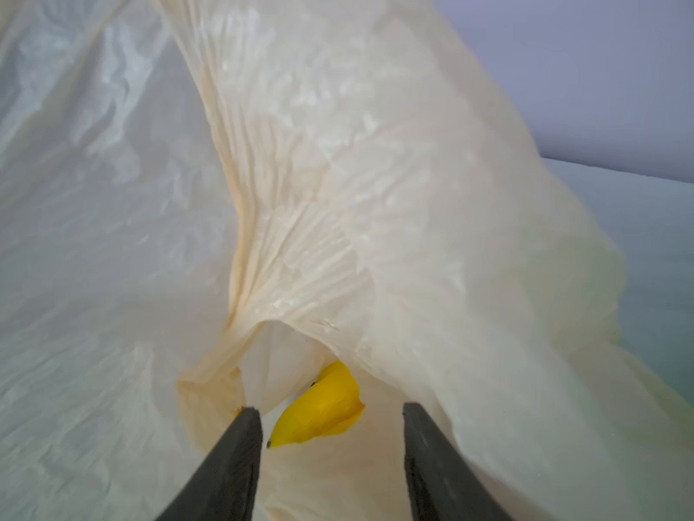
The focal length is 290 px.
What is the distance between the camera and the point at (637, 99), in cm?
34.1 centimetres
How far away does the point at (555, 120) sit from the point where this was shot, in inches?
16.1 inches
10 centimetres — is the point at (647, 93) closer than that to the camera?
no
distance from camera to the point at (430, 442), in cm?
7.7 centimetres
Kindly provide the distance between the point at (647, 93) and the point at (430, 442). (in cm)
44.9 centimetres
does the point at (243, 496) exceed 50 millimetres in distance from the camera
yes
